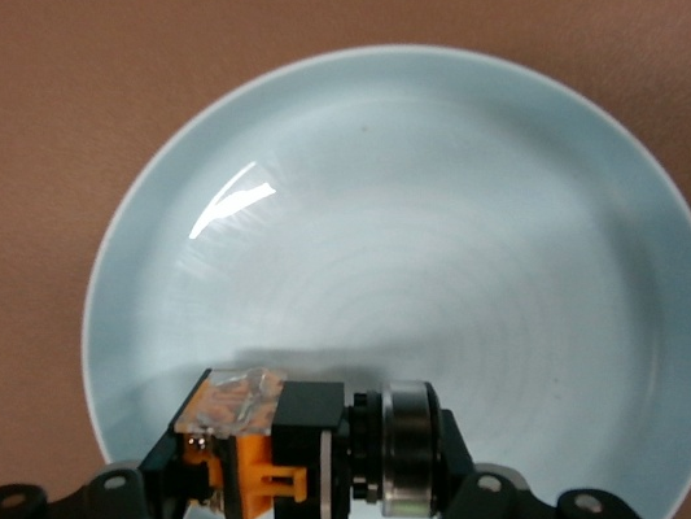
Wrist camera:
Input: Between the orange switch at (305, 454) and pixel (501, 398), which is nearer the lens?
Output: the orange switch at (305, 454)
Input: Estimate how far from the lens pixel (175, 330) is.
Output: 16.0 cm
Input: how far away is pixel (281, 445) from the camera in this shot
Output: 11.7 cm
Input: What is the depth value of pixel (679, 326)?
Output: 14.4 cm
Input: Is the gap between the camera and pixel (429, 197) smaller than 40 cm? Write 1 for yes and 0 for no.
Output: 1
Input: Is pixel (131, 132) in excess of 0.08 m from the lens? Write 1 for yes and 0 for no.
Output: 1
